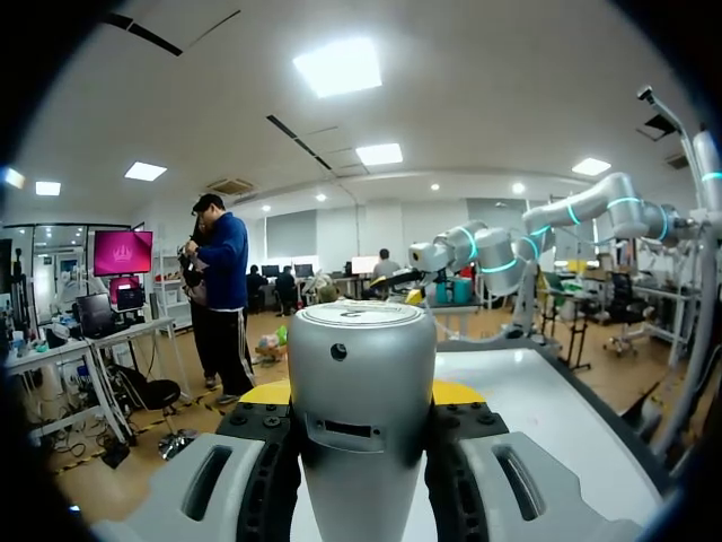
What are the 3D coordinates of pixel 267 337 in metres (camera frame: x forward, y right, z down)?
(2.517, -1.131, 0.660)

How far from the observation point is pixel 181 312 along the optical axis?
3510 mm

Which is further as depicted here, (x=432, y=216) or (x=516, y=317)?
(x=432, y=216)

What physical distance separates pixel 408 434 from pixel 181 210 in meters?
5.485

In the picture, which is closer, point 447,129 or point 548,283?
point 548,283

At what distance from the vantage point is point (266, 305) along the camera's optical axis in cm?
550.7

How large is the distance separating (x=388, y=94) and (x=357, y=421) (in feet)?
8.093

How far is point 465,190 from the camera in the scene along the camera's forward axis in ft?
14.217

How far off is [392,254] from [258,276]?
3.198 m

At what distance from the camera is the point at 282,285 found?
514.3 cm

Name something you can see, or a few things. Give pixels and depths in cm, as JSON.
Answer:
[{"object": "probe", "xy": [361, 418], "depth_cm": 6.4}]

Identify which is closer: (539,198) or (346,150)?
(346,150)

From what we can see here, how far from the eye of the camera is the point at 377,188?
4.405 metres

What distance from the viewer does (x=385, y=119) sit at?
2210 millimetres

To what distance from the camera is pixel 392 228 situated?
16.449 ft

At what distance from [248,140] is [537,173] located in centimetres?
463.5

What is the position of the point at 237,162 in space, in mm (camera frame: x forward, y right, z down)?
(2743, -1841, -1672)

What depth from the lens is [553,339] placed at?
5.609 ft
